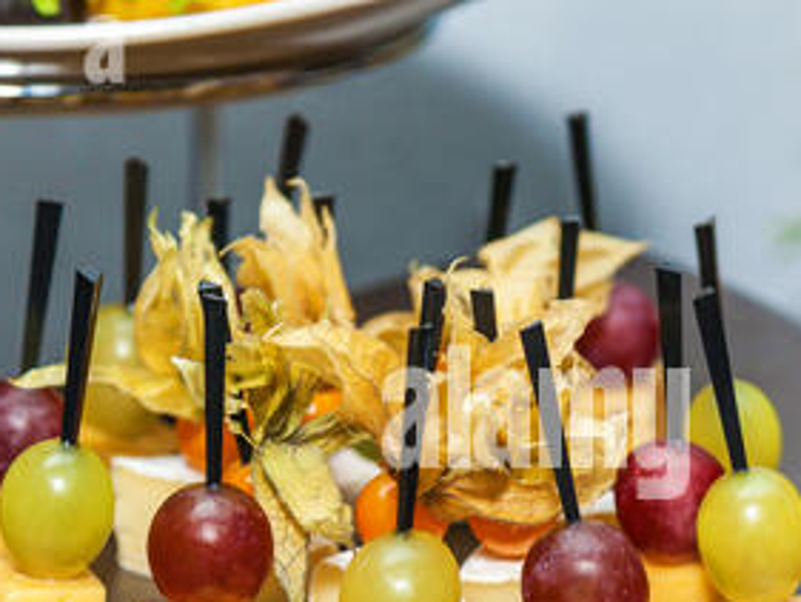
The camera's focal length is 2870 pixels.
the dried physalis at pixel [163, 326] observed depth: 57 cm
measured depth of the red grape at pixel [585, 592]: 51 cm
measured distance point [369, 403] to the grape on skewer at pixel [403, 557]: 3 cm
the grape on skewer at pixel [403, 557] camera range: 52 cm
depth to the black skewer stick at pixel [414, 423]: 52 cm
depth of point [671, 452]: 56 cm
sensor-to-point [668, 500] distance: 55 cm
